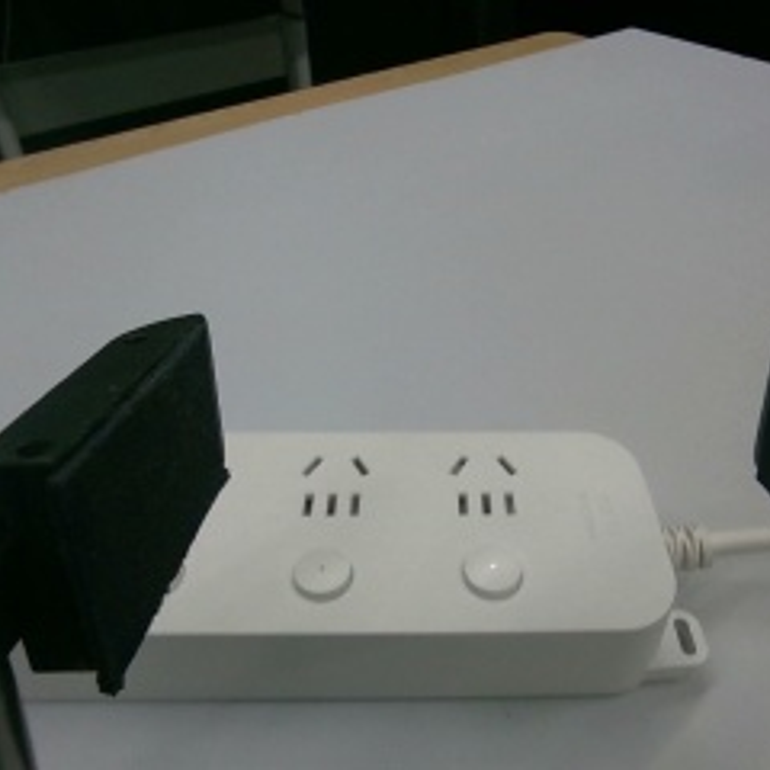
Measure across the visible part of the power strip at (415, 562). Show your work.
Physical size: about 7.2 cm
Edges: (415, 434), (415, 694)
Size in the image = 694 - 434 = 260 px
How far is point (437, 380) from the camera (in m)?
0.283
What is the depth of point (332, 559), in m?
0.174
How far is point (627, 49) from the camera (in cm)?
70.0
